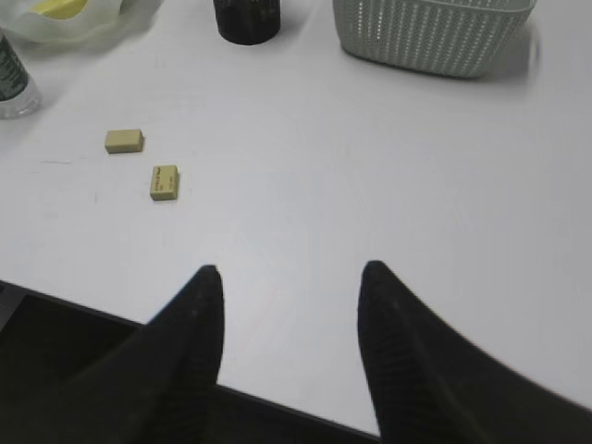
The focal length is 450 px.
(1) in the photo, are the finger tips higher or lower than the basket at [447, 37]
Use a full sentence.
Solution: The finger tips are lower in the photo.
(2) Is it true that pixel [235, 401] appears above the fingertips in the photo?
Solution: No.
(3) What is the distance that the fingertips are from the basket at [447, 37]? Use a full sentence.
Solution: The straight-line distance between the gripper tips and the basket at [447, 37] is 15.6 in.
